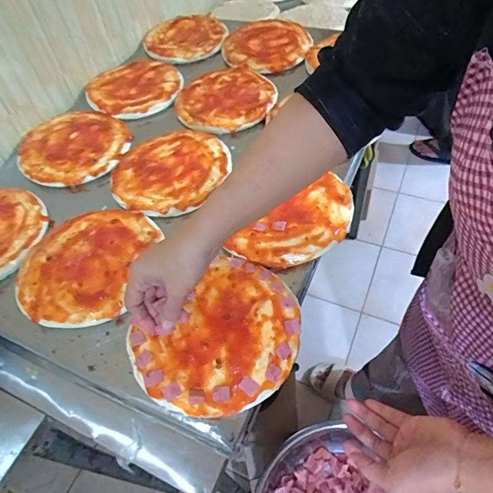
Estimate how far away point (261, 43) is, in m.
0.87
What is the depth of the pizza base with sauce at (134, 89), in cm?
83.7
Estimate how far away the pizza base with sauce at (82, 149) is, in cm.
73.2
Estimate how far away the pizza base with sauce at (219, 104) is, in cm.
76.4
